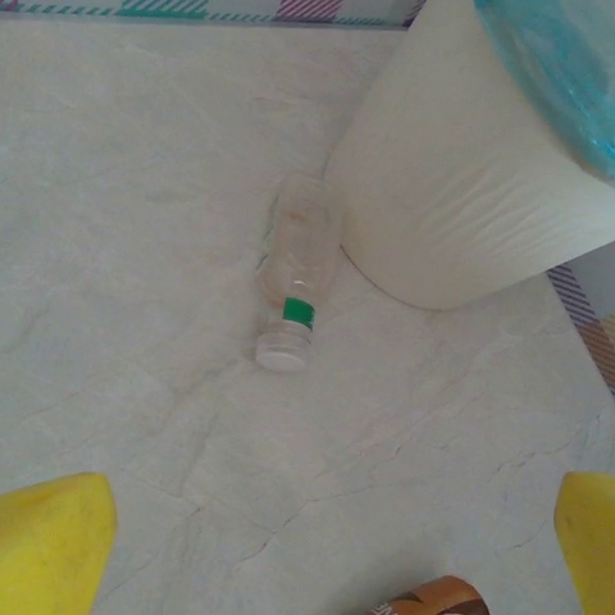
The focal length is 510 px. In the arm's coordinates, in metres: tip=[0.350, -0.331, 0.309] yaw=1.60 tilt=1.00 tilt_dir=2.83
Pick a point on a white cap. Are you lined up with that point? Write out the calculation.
White cap: at (282, 345)
Going straight down, the gripper lands at: (126, 541)
Error right in the image ≈ 0.082 m
Error up in the image ≈ 0.133 m
Image right, in the arm's axes = (cos(yaw), sin(yaw)) = (cos(1.60), sin(1.60)) = (-0.029, 1.000)
Image up, in the arm's axes = (-sin(yaw), cos(yaw)) = (-1.000, -0.029)
Move = error right * image right + error up * image up = 0.082 * (-0.029, 1.000) + 0.133 * (-1.000, -0.029) = (-0.135, 0.078) m
Target = tip + move = (0.350, -0.331) + (-0.135, 0.078) = (0.215, -0.253) m
Length of the move = sqrt((-0.135)^2 + 0.078^2) = 0.156 m
Lined up (within 0.02 m)? 0.156 >= 0.02, so no
